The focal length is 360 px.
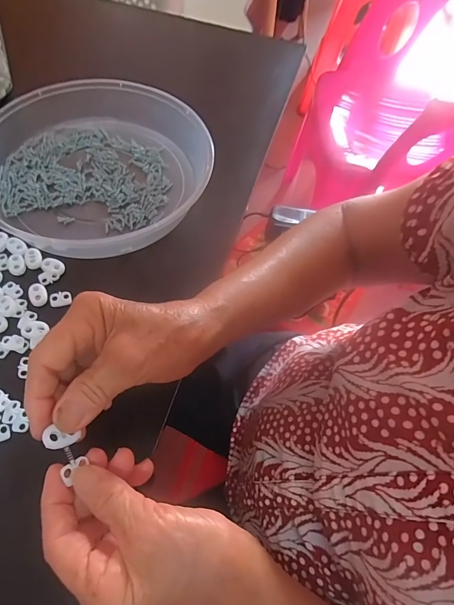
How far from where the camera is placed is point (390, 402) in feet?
0.76

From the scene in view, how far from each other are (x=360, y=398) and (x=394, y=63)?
129.9 cm

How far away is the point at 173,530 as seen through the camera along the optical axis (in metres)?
0.16

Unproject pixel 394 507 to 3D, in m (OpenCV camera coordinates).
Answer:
(0.096, 0.120, 0.210)

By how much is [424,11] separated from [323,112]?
1.500 feet

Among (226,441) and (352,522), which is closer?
(352,522)

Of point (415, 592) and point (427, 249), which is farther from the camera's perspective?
point (427, 249)

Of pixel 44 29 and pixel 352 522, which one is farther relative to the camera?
pixel 44 29

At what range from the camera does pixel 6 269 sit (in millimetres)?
324

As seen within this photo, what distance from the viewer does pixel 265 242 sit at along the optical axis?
0.83 metres

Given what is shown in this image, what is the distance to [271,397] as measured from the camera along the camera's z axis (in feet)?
1.18

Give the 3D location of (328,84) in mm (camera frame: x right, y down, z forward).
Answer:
(270, -591, 1180)

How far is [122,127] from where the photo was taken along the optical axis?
45.3cm

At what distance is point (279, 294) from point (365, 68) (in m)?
1.18

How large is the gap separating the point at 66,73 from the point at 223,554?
78.1 centimetres

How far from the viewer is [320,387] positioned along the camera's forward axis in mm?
323

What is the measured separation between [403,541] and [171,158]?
1.329 ft

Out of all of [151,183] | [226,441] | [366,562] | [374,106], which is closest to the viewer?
[366,562]

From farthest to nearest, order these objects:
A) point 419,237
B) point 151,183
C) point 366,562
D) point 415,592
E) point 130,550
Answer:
point 151,183 → point 419,237 → point 366,562 → point 415,592 → point 130,550

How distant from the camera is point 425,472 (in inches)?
7.93

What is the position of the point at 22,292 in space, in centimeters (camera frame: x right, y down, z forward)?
(-18.6, -0.8, 31.4)

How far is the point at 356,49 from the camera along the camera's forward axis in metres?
1.22

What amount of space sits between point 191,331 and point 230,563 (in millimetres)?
125
